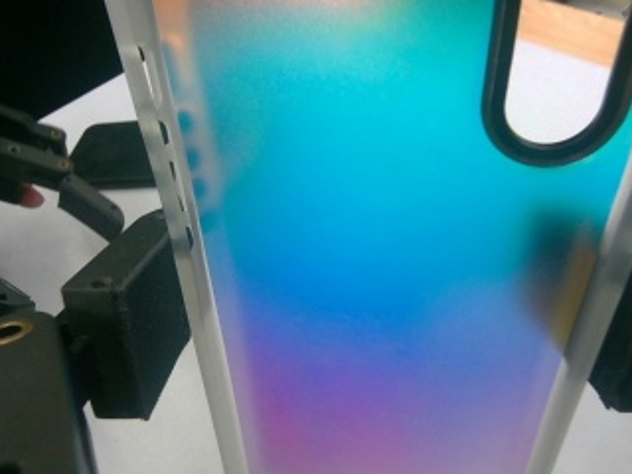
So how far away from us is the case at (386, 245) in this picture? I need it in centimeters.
7.1 cm from the camera.
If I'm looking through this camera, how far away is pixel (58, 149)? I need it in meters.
Looks like 0.252 m.
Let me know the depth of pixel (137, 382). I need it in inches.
Depth: 3.1 in.
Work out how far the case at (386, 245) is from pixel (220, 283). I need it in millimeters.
About 31 mm, straight-line.
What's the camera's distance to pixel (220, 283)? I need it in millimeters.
Somewhere near 79 mm.
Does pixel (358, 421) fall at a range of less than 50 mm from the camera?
no
